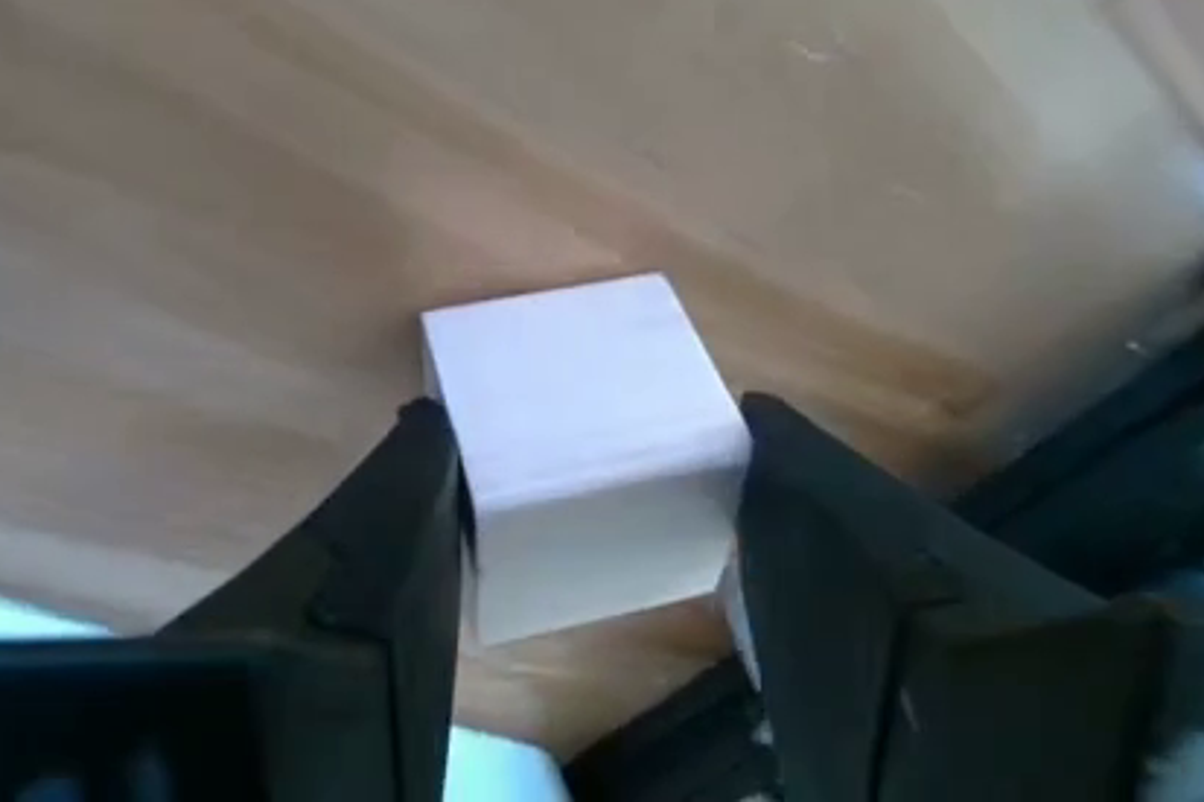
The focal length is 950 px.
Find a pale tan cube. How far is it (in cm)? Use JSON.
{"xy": [575, 476], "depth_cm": 9.6}
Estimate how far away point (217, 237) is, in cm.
10.8
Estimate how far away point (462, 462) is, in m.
0.097
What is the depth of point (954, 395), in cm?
17.1
